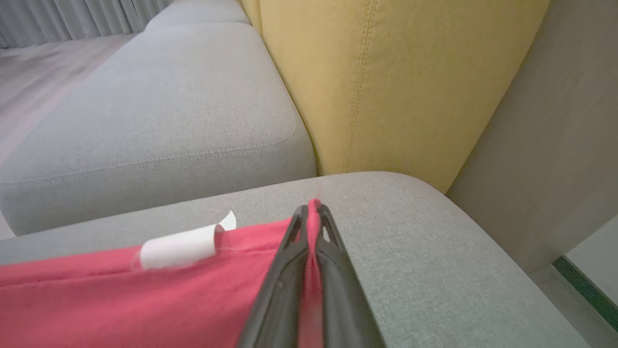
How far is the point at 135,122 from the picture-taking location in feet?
1.374

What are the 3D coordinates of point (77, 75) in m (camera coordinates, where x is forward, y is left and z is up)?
(1.622, 1.664, 0.848)

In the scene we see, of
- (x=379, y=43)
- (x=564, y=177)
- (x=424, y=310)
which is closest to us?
(x=424, y=310)

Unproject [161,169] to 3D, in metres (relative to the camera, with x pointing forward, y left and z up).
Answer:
(0.389, 0.244, 0.040)

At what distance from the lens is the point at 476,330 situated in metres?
0.178

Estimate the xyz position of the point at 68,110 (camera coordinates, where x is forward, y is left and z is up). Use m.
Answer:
(0.453, 0.481, 0.166)

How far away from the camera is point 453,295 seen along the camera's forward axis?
0.649ft

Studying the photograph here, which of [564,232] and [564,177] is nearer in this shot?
[564,177]

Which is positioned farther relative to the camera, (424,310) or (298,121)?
(298,121)

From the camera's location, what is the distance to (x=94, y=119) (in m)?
0.424

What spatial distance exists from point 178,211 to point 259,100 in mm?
320

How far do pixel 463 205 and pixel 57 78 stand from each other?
8.320 ft

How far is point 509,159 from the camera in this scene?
17.11 inches

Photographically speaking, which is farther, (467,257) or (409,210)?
(409,210)

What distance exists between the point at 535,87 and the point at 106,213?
738mm

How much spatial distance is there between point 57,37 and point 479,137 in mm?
3958

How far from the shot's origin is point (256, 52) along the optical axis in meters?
0.764

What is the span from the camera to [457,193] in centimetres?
55.6

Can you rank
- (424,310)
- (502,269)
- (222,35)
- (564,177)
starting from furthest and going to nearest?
(222,35) > (564,177) > (502,269) > (424,310)

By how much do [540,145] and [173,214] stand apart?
1.842 ft

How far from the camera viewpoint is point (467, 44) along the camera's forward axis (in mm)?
308

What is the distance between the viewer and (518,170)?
0.424 meters

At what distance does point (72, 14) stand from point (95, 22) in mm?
217
